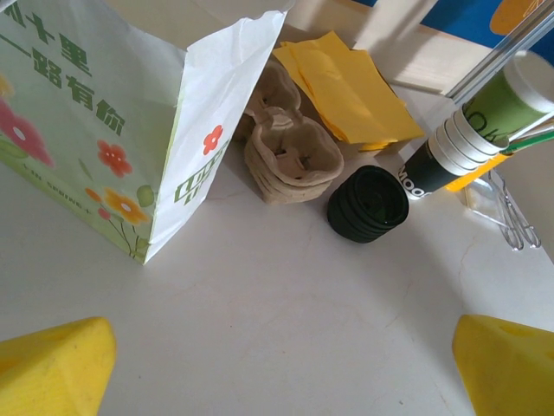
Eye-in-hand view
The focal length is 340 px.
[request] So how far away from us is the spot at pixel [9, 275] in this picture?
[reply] Depth: 30.1 cm.
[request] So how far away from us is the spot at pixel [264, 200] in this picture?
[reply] Depth: 45.6 cm.
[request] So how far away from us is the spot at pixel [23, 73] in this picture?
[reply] Depth: 21.7 cm.
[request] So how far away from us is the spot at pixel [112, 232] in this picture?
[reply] Depth: 33.3 cm.
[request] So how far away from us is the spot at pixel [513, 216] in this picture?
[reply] Depth: 69.7 cm.
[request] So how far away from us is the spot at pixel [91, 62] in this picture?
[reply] Depth: 17.9 cm.
